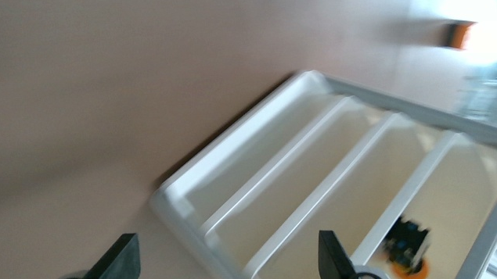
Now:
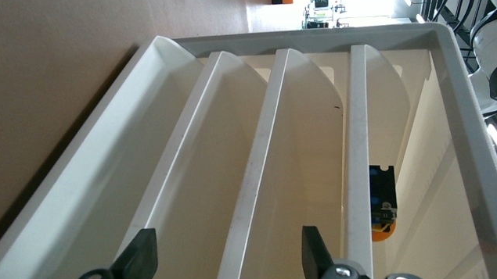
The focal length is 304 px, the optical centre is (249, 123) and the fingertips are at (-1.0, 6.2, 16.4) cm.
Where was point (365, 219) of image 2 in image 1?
[372, 248]
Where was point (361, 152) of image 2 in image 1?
[399, 206]
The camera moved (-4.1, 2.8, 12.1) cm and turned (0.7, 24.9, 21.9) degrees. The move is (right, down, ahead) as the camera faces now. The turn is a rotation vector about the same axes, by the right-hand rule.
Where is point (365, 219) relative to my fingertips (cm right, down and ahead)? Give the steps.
In image 1: (372, 248)
Lens distortion: small
Without the rotation = (372, 248) rotated by (-0.7, -24.9, -21.9) degrees = (271, 214)
Shift in x = 271 - 365 = -94 px
Pixels from centre = 271 - 249 = 22 px
Depth = (focal length * move right - pixels from centre * move ahead) / shift = (304 * (-4.1) - 22 * 12.1) / (-94) = (-1246.4 - 266.2) / (-94) = -1512.6 / (-94) = 16.1 cm
Right of the camera = (x - centre x) * depth / focal length = (365 - 249) * 16.1 / 304 = 6.1 cm
Down from the camera = (y - centre y) * depth / focal length = (219 - 123) * 16.1 / 304 = 5.1 cm
Offset = (right, down, depth) - fingertips = (6.1, 5.1, 16.1) - (-1.0, 6.2, 16.4) = (7.1, -1.1, -0.3) cm
Is that point where the fingertips would close? no
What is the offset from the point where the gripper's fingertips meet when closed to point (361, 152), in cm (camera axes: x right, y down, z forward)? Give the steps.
In image 1: (399, 206)
Lens distortion: small
Without the rotation = (399, 206) rotated by (-0.7, -24.9, -21.9) degrees = (277, 168)
Shift in x = 277 - 361 = -84 px
Pixels from centre = 277 - 249 = 28 px
Depth = (focal length * move right - pixels from centre * move ahead) / shift = (304 * (-4.1) - 28 * 12.1) / (-84) = (-1246.4 - 338.8) / (-84) = -1585.2 / (-84) = 18.9 cm
Right of the camera = (x - centre x) * depth / focal length = (361 - 249) * 18.9 / 304 = 7.0 cm
Down from the camera = (y - centre y) * depth / focal length = (152 - 123) * 18.9 / 304 = 1.8 cm
Offset = (right, down, depth) - fingertips = (7.0, 1.8, 18.9) - (-1.0, 6.2, 16.4) = (8.0, -4.4, 2.5) cm
Is that point where the fingertips would close? no
